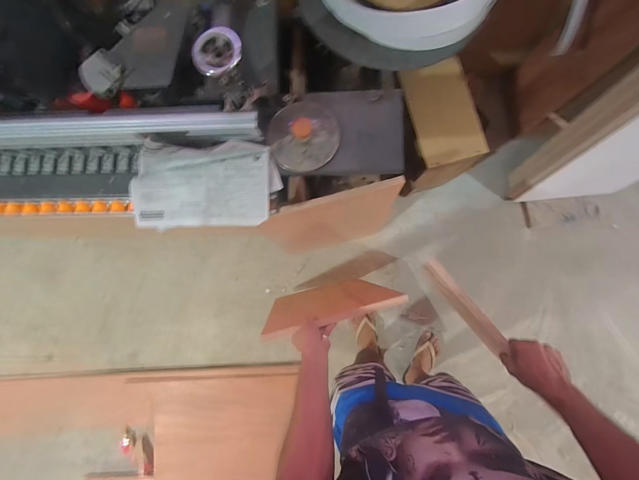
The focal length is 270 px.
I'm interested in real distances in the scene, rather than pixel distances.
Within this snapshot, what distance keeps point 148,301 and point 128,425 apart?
2.008 ft

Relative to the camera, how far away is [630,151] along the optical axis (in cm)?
104.8

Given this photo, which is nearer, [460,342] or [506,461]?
[506,461]

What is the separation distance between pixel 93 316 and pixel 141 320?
0.865 ft

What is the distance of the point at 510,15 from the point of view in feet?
3.616

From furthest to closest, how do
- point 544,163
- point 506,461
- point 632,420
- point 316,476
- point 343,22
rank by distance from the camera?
1. point 632,420
2. point 544,163
3. point 343,22
4. point 316,476
5. point 506,461

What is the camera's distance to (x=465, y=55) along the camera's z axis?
1.317 meters

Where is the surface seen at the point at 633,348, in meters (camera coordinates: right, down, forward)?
(1.438, 0.496, 1.253)

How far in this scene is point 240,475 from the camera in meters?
1.324

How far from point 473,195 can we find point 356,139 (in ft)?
2.960

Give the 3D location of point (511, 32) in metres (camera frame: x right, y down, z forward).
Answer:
(0.791, -0.853, 1.128)

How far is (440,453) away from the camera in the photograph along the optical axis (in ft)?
1.053

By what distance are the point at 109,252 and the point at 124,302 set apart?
29.8cm

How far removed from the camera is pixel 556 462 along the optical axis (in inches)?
44.95

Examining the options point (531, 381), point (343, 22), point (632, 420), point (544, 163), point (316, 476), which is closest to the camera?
point (316, 476)

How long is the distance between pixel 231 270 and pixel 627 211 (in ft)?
6.257

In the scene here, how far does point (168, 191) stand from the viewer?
2.086 ft

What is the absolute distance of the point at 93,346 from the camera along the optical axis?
1.413 meters

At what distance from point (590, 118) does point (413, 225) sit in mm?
710

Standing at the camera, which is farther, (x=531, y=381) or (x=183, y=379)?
(x=183, y=379)

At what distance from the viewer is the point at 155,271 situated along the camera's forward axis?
1467mm

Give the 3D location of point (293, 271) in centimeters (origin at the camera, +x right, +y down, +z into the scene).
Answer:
(-13.3, 16.0, 138.1)
